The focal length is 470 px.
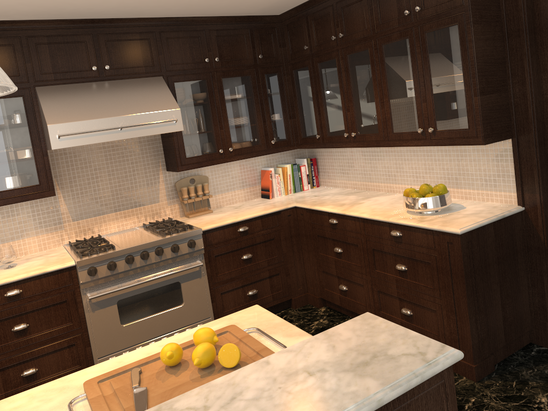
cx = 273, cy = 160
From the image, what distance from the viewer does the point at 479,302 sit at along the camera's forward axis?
276cm

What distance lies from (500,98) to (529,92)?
0.16 meters

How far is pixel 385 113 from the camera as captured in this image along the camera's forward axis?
3438 mm

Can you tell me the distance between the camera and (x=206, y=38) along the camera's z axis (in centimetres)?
400

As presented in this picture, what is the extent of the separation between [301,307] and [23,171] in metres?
2.47

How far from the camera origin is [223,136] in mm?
4097

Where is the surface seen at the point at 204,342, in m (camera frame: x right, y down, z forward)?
(-0.24, 0.61, 1.59)

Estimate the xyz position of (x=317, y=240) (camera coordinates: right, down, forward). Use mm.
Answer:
(359, 664, 3936)

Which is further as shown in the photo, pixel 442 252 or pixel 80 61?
pixel 80 61

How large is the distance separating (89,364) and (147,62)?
7.41ft

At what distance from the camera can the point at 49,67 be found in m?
3.40

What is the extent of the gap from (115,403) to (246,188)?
320 centimetres

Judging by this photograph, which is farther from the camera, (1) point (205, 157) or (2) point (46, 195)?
(1) point (205, 157)

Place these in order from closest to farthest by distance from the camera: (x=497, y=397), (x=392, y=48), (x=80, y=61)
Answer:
1. (x=497, y=397)
2. (x=392, y=48)
3. (x=80, y=61)

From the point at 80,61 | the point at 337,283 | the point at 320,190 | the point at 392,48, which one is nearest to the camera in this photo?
the point at 392,48

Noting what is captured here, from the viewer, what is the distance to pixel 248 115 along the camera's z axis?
4224 millimetres

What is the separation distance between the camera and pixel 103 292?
10.7 ft

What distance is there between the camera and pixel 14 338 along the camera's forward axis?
304 cm

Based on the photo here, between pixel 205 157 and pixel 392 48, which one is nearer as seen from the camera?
pixel 392 48

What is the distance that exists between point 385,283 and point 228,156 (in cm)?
169

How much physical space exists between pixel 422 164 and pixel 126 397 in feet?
9.17

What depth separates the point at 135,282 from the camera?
340cm

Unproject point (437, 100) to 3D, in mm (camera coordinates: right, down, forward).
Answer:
(1048, -388, 3027)
